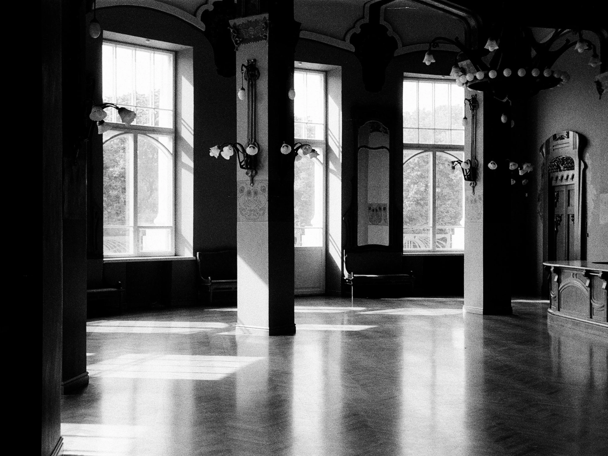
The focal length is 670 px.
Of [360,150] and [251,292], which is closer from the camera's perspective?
[251,292]

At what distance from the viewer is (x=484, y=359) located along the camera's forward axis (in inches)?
282

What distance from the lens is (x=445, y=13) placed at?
36.9 ft

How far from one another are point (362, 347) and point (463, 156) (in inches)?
292

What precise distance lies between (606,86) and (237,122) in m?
6.72

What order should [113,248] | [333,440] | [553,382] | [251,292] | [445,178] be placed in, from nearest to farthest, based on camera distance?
[333,440], [553,382], [251,292], [113,248], [445,178]

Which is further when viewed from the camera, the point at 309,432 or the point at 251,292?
the point at 251,292

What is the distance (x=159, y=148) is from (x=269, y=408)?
7.66 m

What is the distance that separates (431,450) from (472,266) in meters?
6.84

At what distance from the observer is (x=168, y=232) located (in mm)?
12090

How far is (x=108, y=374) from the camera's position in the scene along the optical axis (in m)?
6.41

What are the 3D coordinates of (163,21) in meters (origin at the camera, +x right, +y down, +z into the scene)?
(-2.38, -3.51, 11.44)

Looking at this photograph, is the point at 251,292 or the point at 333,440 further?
the point at 251,292

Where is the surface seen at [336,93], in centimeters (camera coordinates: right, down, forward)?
(64, -266, 1328)

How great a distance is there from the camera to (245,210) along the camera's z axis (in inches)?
347

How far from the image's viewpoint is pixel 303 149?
881 centimetres

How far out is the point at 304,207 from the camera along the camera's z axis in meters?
13.5

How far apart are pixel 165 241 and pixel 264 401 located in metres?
7.06

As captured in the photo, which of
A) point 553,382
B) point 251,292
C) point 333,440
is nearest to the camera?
point 333,440

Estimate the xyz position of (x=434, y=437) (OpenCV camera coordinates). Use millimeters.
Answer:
(881, 1412, 4515)

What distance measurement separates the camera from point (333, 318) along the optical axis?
10221 mm

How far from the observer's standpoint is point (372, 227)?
13302 mm

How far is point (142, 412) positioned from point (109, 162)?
7.17m
